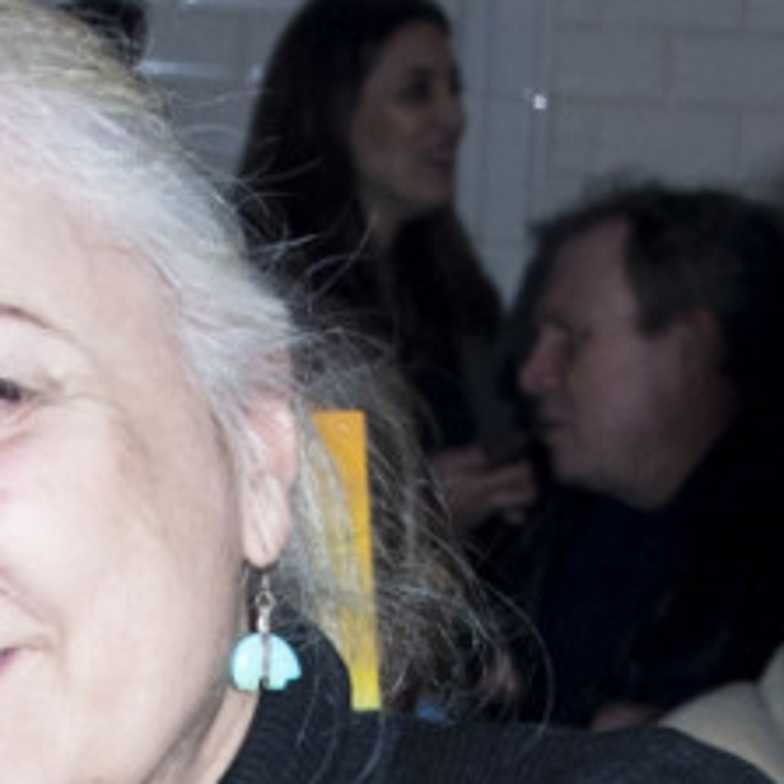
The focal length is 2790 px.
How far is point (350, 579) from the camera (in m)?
1.621
